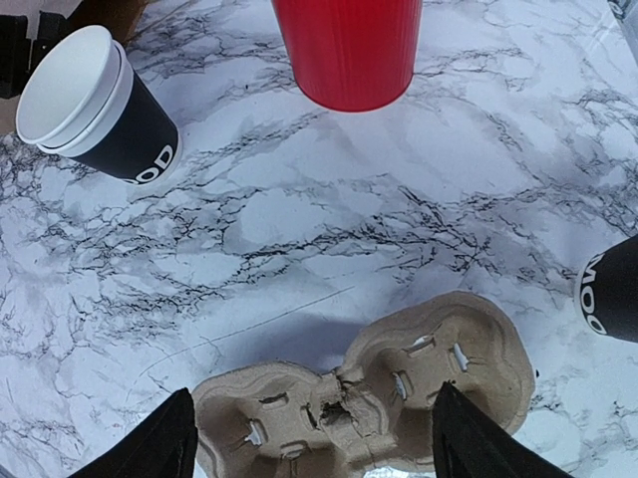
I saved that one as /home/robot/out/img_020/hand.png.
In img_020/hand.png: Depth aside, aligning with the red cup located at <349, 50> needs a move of 2.4 cm to the right and 10.8 cm up.
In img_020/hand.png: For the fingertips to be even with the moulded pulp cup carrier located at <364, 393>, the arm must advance 6.3 cm.
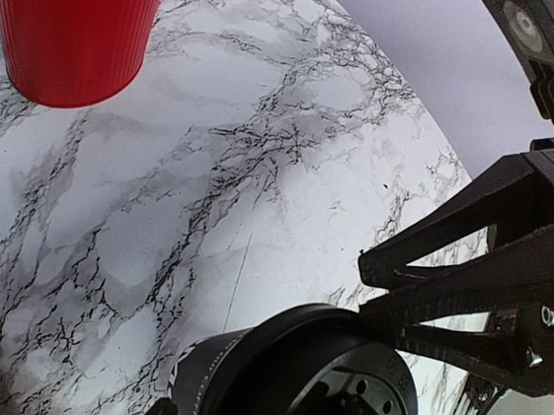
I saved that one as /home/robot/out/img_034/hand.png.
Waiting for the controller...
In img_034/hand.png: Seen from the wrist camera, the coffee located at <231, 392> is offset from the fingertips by 0.8 cm to the left.
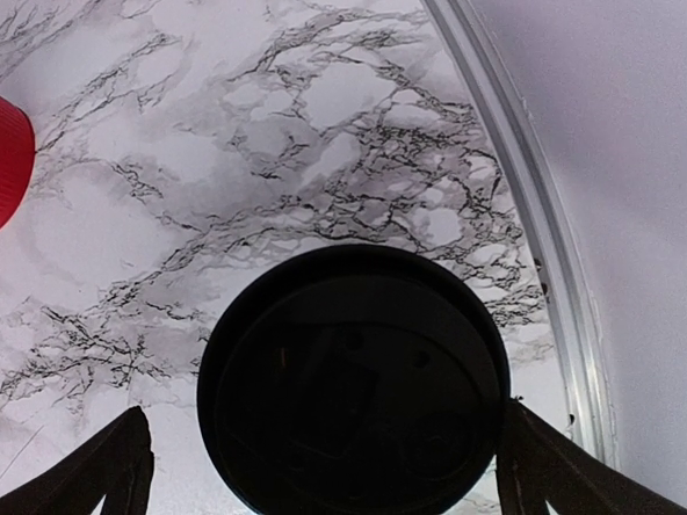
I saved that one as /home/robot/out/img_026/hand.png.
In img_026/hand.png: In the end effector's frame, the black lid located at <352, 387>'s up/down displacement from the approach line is 1.4 cm up.
